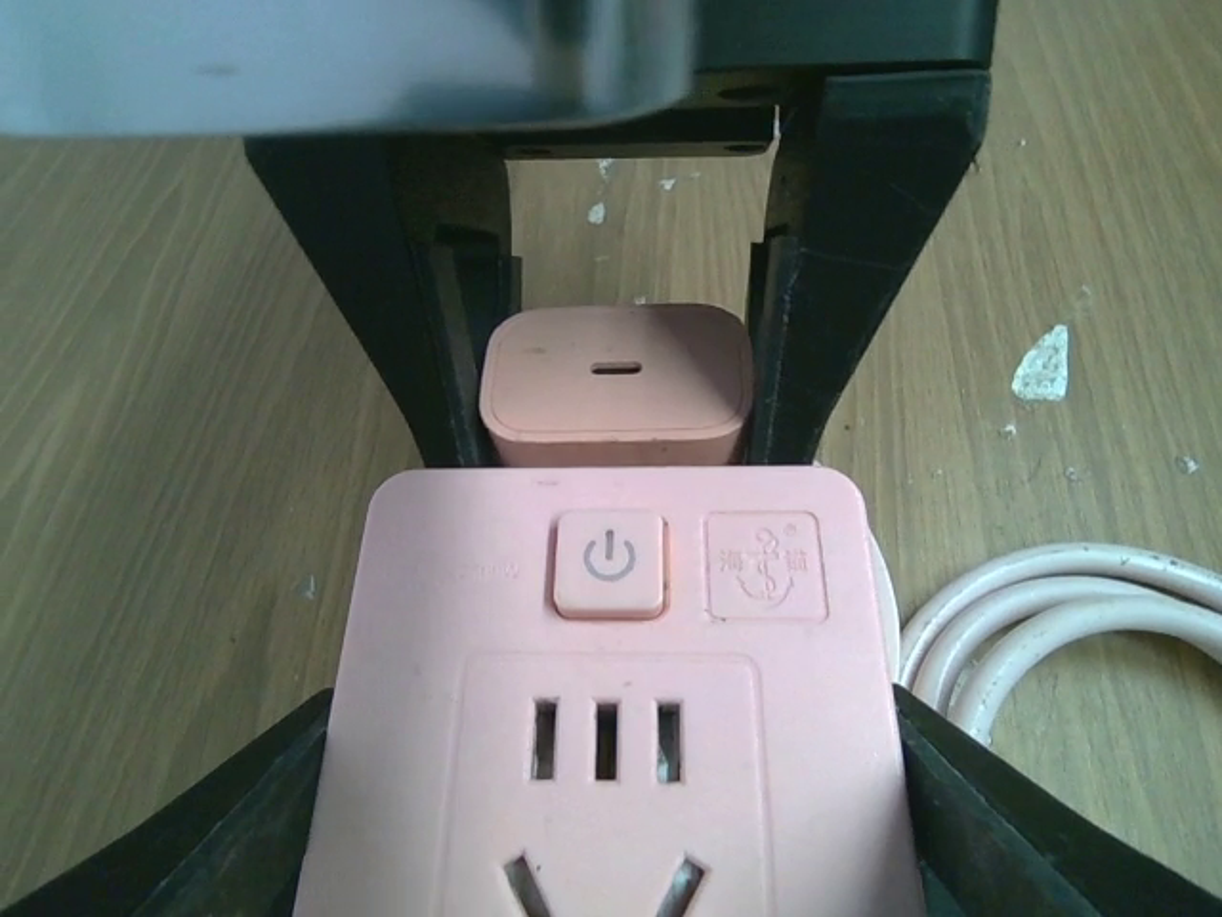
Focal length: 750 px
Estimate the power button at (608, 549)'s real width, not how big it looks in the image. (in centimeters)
1.2 centimeters
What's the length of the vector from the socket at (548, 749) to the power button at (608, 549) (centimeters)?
2.2 centimeters
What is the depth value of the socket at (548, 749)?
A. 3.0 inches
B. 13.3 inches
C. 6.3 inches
A
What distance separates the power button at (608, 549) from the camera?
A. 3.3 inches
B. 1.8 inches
A
